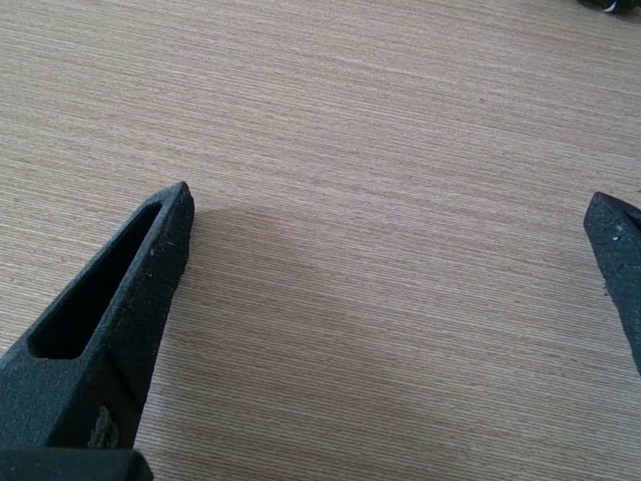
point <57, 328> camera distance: 8.2 centimetres
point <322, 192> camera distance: 14.0 centimetres
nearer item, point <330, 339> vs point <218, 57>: point <330, 339>
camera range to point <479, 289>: 12.7 centimetres
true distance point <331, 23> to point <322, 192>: 6.9 centimetres
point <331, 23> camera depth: 17.2 centimetres
